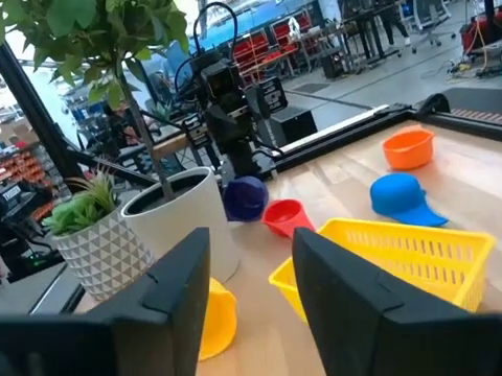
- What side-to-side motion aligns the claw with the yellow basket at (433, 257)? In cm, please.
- 17.2 cm right
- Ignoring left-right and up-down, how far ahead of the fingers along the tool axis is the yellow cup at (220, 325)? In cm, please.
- 17.8 cm
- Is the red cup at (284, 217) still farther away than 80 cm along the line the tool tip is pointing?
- nope
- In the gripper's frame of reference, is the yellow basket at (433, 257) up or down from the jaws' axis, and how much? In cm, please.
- 10.8 cm down
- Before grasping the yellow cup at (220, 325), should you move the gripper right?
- nope
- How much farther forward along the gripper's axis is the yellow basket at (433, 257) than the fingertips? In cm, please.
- 16.3 cm
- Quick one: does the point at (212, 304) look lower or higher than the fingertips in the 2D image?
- lower
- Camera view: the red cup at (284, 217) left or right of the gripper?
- right
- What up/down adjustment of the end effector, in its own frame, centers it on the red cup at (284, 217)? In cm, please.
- 17.1 cm down
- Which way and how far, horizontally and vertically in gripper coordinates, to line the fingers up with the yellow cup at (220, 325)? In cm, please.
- 1.8 cm left, then 19.8 cm down
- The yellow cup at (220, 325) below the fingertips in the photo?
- yep
